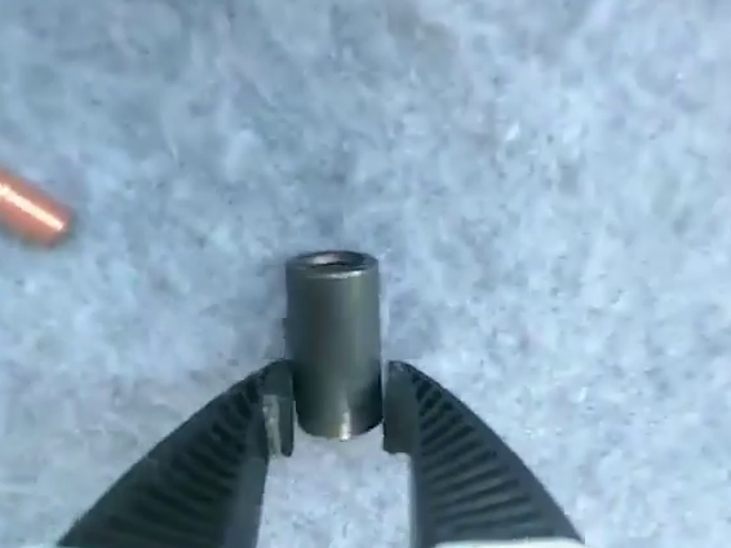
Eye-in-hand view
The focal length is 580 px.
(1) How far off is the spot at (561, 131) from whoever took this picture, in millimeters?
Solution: 121 millimeters
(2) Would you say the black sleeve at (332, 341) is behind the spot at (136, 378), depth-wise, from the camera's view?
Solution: no
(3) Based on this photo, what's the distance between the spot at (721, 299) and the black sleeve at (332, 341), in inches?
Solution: 3.6 inches
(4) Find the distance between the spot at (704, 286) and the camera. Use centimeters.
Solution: 13.2 centimeters
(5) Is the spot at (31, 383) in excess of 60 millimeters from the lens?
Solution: yes
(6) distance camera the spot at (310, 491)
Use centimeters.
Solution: 14.0 centimeters
